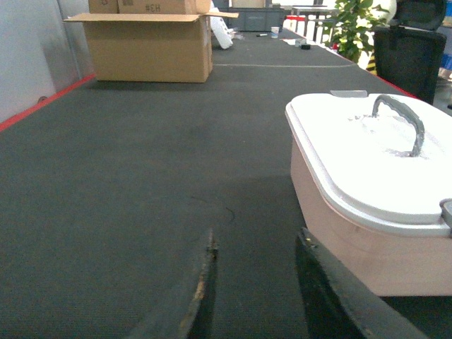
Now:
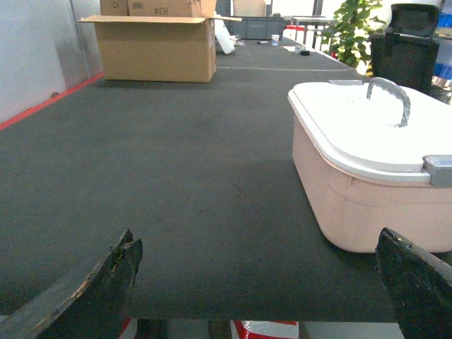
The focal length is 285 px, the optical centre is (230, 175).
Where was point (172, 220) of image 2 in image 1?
[158, 254]
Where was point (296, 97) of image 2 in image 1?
[294, 114]
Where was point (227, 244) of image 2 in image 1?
[217, 284]
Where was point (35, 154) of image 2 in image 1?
[16, 171]
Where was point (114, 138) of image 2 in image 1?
[102, 150]
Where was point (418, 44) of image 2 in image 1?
[424, 38]
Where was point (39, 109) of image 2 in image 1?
[24, 116]
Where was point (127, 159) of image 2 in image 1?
[113, 177]
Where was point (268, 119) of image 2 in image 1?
[265, 125]
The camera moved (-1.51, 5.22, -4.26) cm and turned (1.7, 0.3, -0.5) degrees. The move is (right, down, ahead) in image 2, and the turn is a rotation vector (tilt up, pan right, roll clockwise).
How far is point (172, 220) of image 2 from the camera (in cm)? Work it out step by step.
Match in image 1: (158, 254)
Lens distortion: small
Without the rotation = (158, 254) rotated by (-1.7, -0.3, 0.5) degrees = (155, 263)
Parallax in y = 263 - 220 = 43 px
Pixels from centre = 263 - 175 = 88 px
Depth = (focal length × move down - pixels from centre × move ahead) / parallax = (285 × 5.22 - 88 × (-4.26)) / 43 = (1487.7 - (-374.88)) / 43 = 1862.58 / 43 = 43.3 cm
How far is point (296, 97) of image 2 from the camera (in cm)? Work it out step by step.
Match in image 1: (294, 114)
Lens distortion: small
Without the rotation = (294, 114) rotated by (-1.7, -0.3, 0.5) degrees = (293, 123)
Parallax in y = 123 - 97 = 26 px
Pixels from centre = 123 - 175 = -52 px
Depth = (focal length × move down - pixels from centre × move ahead) / parallax = (285 × 5.22 - (-52) × (-4.26)) / 26 = (1487.7 - 221.52) / 26 = 1266.18 / 26 = 48.7 cm
